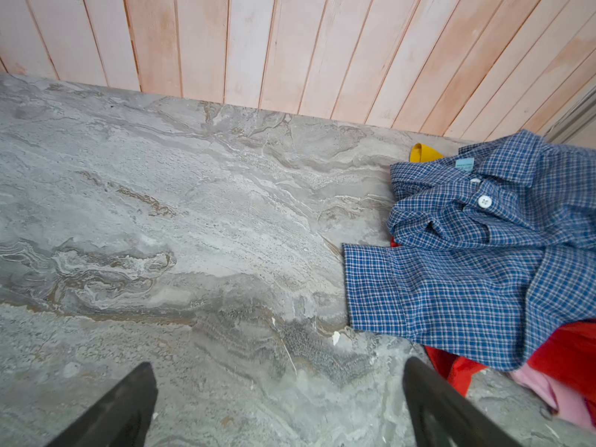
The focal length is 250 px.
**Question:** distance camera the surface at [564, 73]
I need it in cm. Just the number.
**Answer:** 55.0

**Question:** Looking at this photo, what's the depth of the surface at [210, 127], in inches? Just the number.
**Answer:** 14.8

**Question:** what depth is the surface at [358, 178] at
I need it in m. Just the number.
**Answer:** 0.399

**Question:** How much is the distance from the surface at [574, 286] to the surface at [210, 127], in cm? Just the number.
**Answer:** 44.5

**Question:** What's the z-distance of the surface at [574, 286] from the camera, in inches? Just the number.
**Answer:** 9.6

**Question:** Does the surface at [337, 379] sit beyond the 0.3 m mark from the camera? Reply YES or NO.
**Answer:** NO

